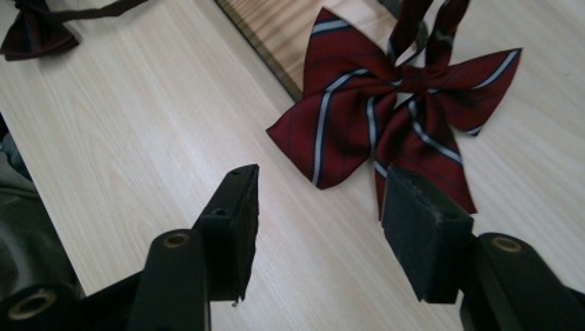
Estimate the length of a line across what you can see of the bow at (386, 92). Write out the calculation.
Real size ≈ 12.5 cm
Endpoints: (305, 68), (485, 122)
Apparent size = √((485 − 305)² + (122 − 68)²) = 188 px
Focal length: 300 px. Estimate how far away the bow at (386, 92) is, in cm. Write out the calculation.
Depth = focal length × real size ÷ apparent size = 300 × 12.5 ÷ 188 = 19.9 cm
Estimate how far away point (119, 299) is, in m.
0.06
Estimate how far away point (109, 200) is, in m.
0.25
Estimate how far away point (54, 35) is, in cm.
27.2
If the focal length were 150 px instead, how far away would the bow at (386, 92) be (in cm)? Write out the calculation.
Depth = focal length × real size ÷ apparent size = 150 × 12.5 ÷ 188 = 10.0 cm
